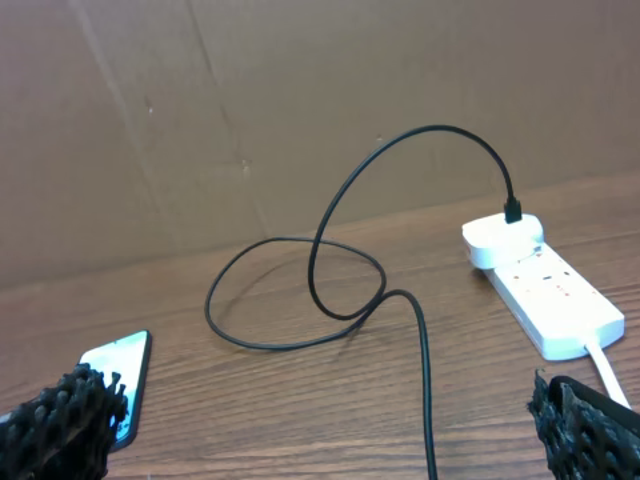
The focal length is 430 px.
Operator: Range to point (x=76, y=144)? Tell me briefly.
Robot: Looks like 62.7cm.
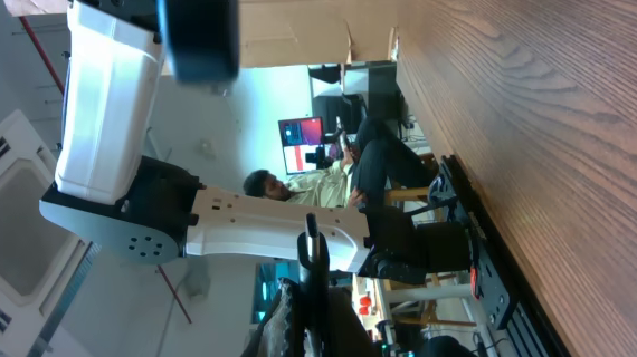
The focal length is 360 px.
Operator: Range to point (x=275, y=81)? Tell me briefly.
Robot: Looks like 350.7cm.
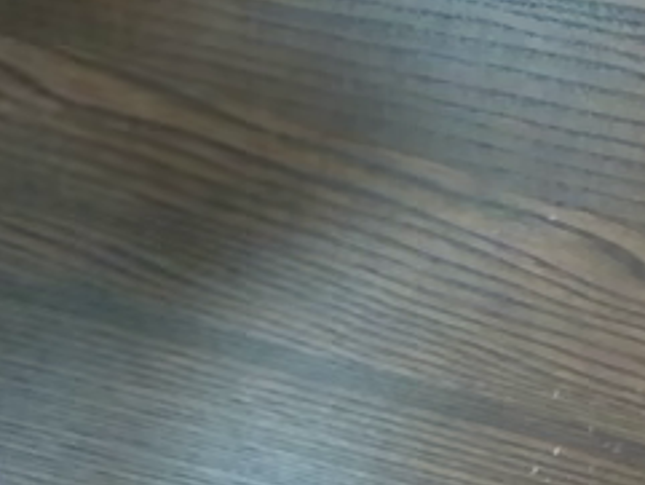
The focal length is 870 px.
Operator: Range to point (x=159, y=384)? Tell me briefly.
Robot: Looks like 29.7cm.
